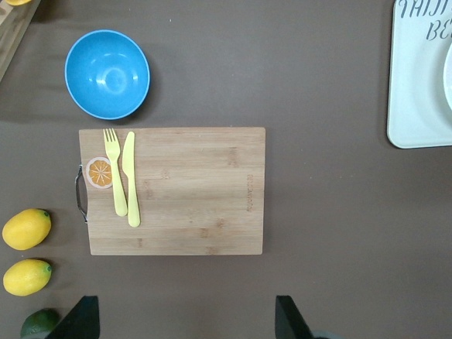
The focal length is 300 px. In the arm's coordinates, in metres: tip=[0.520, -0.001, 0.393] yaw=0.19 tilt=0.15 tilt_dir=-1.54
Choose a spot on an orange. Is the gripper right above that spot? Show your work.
Orange: at (98, 168)
Where the gripper would land: (205, 174)
Offset right in the picture ~ -0.190 m
Offset up in the picture ~ 0.014 m
Picture right, in the arm's axes = (cos(yaw), sin(yaw)) = (cos(0.19), sin(0.19)) = (0.982, 0.189)
Picture up, in the arm's axes = (-sin(yaw), cos(yaw)) = (-0.189, 0.982)
Move = offset right * picture right + offset up * picture up = -0.190 * (0.982, 0.189) + 0.014 * (-0.189, 0.982) = (-0.189, -0.022) m
Goal = tip + move = (0.520, -0.001) + (-0.189, -0.022) = (0.331, -0.023) m
Length of the move = sqrt((-0.189)**2 + (-0.022)**2) = 0.190 m
Lined up (within 0.02 m)? 0.190 >= 0.02, so no
